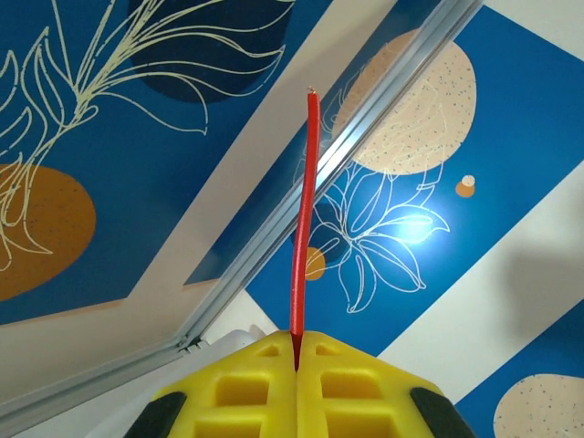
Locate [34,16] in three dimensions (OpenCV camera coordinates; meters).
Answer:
(-0.144, -0.112, 0.198)

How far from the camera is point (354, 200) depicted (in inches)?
23.90

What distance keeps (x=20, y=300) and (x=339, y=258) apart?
1.441 ft

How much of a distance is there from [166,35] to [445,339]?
53.6 centimetres

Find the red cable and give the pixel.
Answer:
[304,228]

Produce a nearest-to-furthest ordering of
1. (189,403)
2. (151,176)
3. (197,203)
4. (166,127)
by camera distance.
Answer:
(189,403) < (166,127) < (151,176) < (197,203)

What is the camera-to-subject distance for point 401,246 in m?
0.574

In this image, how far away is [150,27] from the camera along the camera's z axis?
248 millimetres

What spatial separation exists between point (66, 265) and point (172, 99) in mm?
197

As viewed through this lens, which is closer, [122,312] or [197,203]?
[197,203]

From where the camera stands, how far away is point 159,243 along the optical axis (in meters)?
0.444

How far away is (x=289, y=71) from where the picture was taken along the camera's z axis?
0.393m

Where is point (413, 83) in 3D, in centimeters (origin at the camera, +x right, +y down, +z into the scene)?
(19.3, -21.4, 56.7)

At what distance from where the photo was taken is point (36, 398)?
0.446m

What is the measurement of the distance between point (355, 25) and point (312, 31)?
0.076m

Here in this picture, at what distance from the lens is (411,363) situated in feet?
1.848

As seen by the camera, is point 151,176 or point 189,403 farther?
point 151,176

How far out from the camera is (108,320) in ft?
1.592
